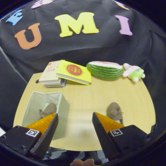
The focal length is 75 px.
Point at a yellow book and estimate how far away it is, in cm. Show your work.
Position in the image: (74, 72)
Opposite edges: (58, 67), (91, 78)
Size in pixels = √((91 − 58)² + (78 − 67)²) = 35 px
Physical size ≈ 26.4 cm
Distance = focal length × physical size ÷ size in pixels = 75 × 26.4 ÷ 35 = 56.6 cm
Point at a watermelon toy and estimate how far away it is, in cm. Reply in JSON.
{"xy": [105, 69], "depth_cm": 47.8}
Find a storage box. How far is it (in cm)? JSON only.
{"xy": [35, 103], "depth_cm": 39.3}
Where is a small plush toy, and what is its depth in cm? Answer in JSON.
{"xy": [133, 72], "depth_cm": 44.8}
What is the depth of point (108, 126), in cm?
8.6
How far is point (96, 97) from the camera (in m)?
0.476
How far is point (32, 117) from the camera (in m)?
0.342
